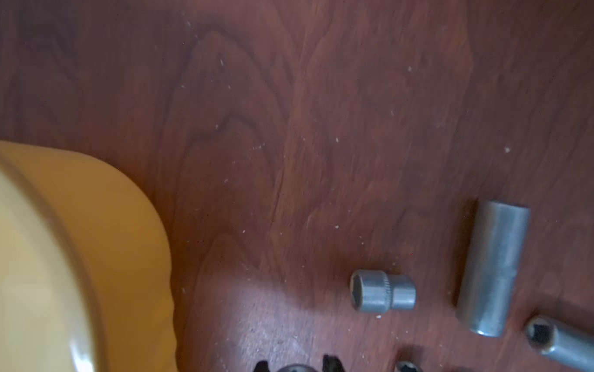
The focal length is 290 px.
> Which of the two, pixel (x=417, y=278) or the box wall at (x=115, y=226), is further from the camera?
pixel (x=417, y=278)
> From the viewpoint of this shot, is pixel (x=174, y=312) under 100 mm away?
no
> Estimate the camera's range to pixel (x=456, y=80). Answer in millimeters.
117 mm
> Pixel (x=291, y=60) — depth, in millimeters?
120 mm
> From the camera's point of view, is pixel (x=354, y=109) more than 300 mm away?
no
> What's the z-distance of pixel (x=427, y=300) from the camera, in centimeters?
12.3 cm
